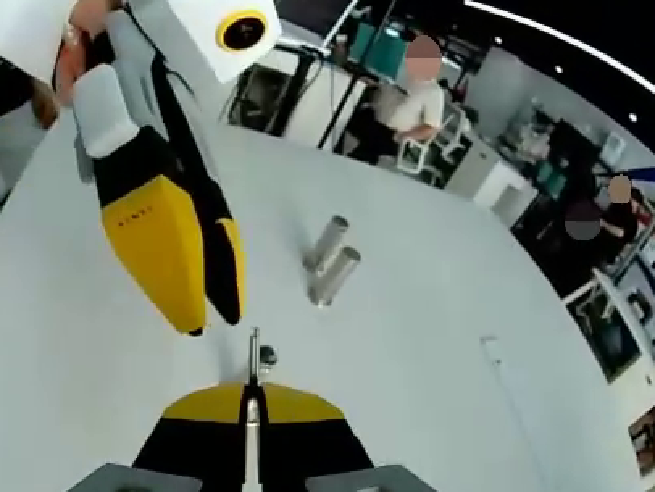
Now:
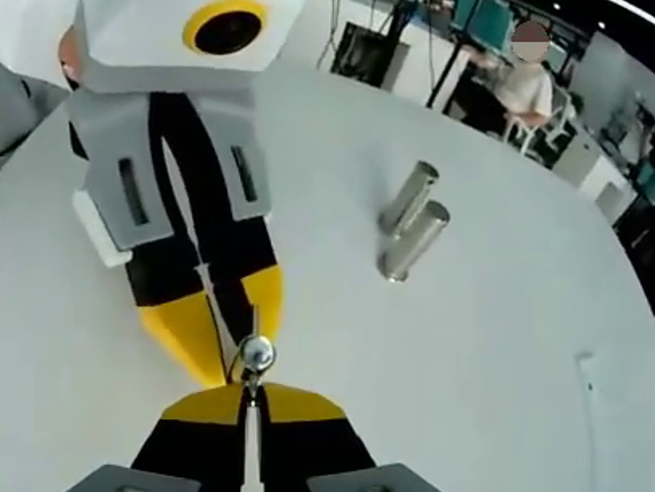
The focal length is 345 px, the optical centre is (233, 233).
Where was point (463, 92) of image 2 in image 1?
[356, 121]
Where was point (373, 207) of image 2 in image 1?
[297, 251]
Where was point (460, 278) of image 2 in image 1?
[371, 296]
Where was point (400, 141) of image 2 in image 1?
[311, 189]
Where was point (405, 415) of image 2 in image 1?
[351, 398]
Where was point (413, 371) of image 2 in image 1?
[349, 368]
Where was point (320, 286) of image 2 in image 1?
[270, 317]
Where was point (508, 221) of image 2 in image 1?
[407, 245]
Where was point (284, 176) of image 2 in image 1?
hidden
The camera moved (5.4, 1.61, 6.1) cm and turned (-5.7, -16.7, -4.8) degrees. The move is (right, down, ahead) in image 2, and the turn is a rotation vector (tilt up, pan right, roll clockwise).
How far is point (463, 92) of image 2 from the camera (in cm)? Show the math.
Same point in image 1: (356, 121)
Lens distortion: too large to triangulate
Depth ≈ 173.6 cm
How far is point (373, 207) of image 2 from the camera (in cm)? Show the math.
Same point in image 1: (297, 251)
Lens distortion: too large to triangulate
Depth ≈ 27.6 cm
